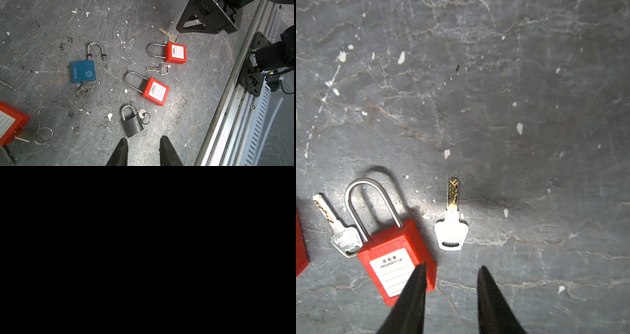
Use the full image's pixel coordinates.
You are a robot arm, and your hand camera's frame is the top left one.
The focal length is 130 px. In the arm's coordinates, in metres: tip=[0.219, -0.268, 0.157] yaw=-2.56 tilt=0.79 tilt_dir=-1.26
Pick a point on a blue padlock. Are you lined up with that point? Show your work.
Blue padlock: at (82, 71)
Where the gripper would land if lowered vertically: (121, 127)
Error right in the image ~ -0.073 m
Error up in the image ~ 0.089 m
Image right, in the arm's axes = (cos(yaw), sin(yaw)) = (cos(-2.56), sin(-2.56)) = (-0.836, -0.549)
Image up, in the arm's axes = (-sin(yaw), cos(yaw)) = (0.549, -0.836)
Move = error right * image right + error up * image up = -0.073 * (-0.836, -0.549) + 0.089 * (0.549, -0.836) = (0.110, -0.034) m
Target = tip + move = (0.219, -0.268) + (0.110, -0.034) = (0.329, -0.302) m
Distance to move = sqrt(0.110**2 + (-0.034)**2) = 0.115 m
Lined up (within 0.02 m)? 0.115 >= 0.02, so no
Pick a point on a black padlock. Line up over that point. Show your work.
Black padlock: at (131, 123)
Where the gripper would land if lowered vertically: (121, 127)
Error right in the image ~ 0.017 m
Error up in the image ~ 0.007 m
Image right, in the arm's axes = (cos(yaw), sin(yaw)) = (cos(-2.56), sin(-2.56)) = (-0.836, -0.549)
Image up, in the arm's axes = (-sin(yaw), cos(yaw)) = (0.549, -0.836)
Move = error right * image right + error up * image up = 0.017 * (-0.836, -0.549) + 0.007 * (0.549, -0.836) = (-0.010, -0.015) m
Target = tip + move = (0.219, -0.268) + (-0.010, -0.015) = (0.209, -0.283) m
Distance to move = sqrt((-0.010)**2 + (-0.015)**2) = 0.018 m
Lined up to begin with (within 0.02 m)? 0.018 < 0.02, so yes
